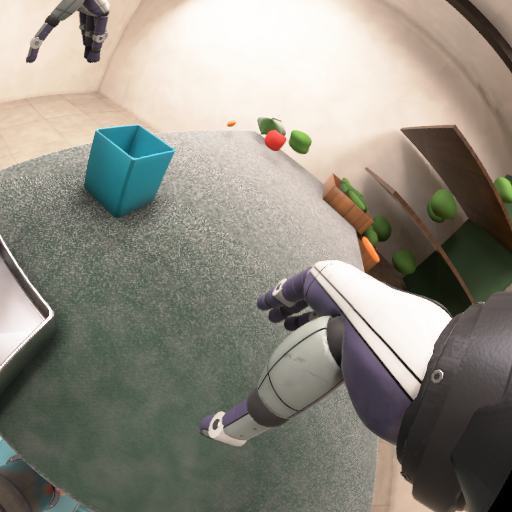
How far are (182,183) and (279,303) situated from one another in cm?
56.3

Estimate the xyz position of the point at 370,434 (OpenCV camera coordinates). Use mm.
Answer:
(273, 426, 386)

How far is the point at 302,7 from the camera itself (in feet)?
4.579

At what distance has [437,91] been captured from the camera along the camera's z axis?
4.733 ft

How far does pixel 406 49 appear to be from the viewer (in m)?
1.327

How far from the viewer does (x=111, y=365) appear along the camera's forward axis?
0.240 meters

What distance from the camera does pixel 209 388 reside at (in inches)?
11.88

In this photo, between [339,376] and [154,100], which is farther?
[154,100]

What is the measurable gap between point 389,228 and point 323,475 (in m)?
2.208

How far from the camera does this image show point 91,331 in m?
0.251

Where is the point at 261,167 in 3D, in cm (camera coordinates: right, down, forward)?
(2.9, -46.6, 115.5)

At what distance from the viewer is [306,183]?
1512 millimetres

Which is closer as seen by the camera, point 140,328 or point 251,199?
point 140,328

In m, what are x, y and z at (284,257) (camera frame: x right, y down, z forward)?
(0.084, 0.004, 0.675)

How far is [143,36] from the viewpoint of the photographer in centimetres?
188.7

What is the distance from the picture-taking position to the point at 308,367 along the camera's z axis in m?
0.073

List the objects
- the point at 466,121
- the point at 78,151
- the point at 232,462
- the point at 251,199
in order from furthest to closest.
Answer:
the point at 466,121 → the point at 251,199 → the point at 78,151 → the point at 232,462

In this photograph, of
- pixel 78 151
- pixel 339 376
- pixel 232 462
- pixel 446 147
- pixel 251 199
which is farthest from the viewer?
pixel 446 147

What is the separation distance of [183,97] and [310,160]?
1.754 metres

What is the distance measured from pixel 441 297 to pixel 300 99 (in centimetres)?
250.6

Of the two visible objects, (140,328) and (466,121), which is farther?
(466,121)

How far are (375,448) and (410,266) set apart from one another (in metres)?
1.738

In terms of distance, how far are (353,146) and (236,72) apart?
153.7 cm
